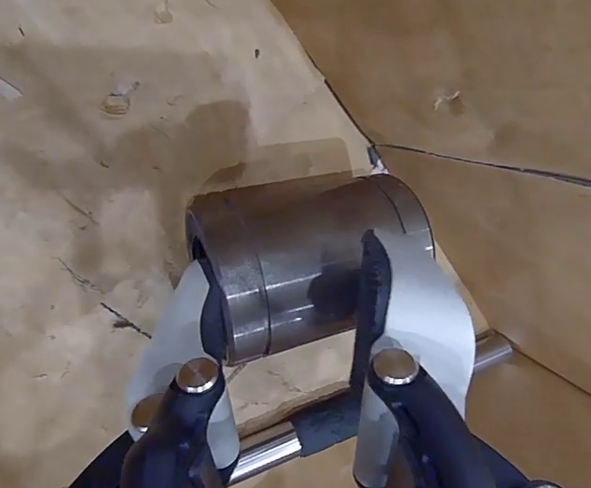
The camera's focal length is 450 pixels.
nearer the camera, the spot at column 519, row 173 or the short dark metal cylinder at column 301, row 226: the spot at column 519, row 173
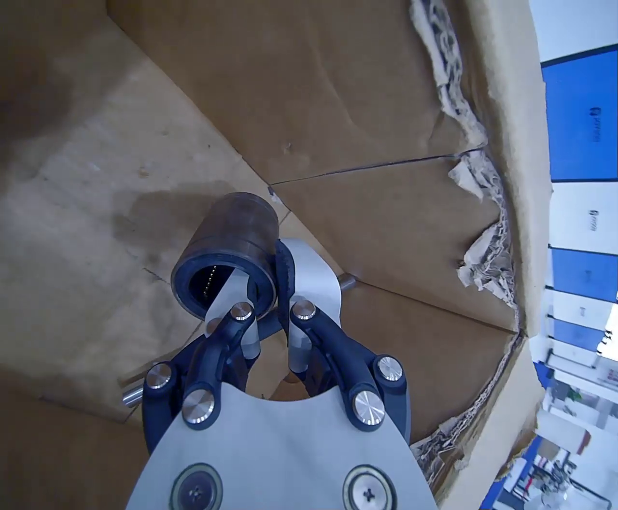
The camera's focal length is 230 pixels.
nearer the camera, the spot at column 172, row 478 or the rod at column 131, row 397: the spot at column 172, row 478
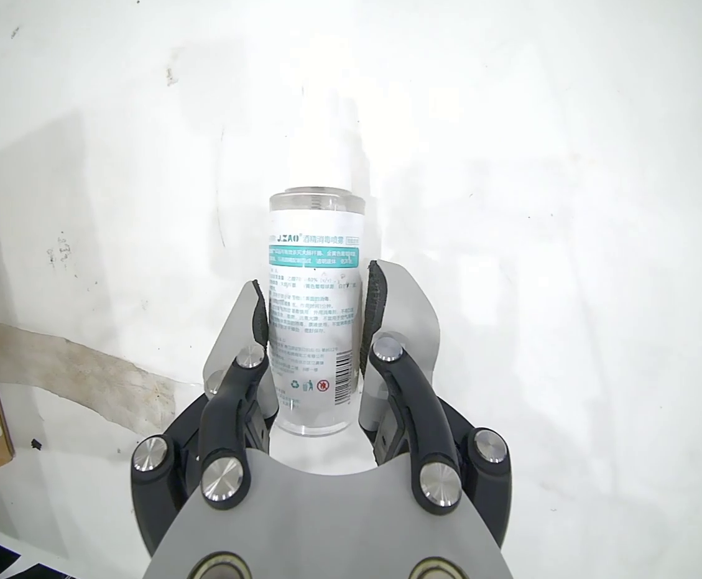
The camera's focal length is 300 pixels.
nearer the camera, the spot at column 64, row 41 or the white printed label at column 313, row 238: the white printed label at column 313, row 238
